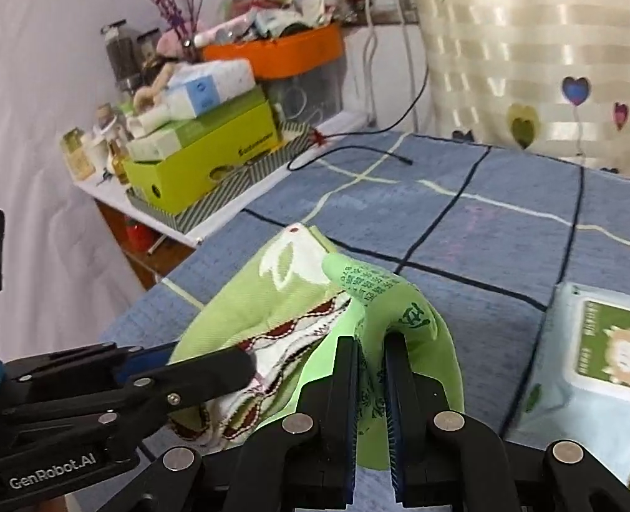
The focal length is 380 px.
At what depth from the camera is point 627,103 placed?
1.386ft

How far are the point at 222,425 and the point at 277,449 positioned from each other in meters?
0.097

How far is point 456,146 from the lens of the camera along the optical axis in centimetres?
58.7

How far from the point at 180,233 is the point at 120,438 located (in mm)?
513

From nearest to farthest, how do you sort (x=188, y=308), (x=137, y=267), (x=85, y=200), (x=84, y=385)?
1. (x=84, y=385)
2. (x=188, y=308)
3. (x=85, y=200)
4. (x=137, y=267)

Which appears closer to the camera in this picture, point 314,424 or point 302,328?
point 314,424

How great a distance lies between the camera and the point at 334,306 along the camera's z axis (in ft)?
0.509

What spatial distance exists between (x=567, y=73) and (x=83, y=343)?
4.907ft

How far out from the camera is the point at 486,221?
0.435 metres

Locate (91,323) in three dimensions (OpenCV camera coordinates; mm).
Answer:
(-781, 233, 1154)

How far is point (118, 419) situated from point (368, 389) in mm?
83

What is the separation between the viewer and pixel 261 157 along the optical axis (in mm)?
712

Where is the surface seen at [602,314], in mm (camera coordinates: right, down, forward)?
(214, 46, 227)

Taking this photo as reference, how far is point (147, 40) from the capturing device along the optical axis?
96.2 centimetres

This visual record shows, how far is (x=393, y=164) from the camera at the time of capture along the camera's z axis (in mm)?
584

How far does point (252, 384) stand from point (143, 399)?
50 mm

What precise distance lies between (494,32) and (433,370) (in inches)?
22.76

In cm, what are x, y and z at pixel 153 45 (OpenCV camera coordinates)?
(-51.2, -62.7, 97.0)

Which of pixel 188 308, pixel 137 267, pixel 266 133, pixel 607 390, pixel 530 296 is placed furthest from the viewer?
pixel 137 267

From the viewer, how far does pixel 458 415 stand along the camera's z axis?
0.256 ft

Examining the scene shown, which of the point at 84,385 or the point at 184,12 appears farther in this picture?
the point at 184,12

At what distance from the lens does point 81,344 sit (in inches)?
44.84

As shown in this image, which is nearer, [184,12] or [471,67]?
[471,67]
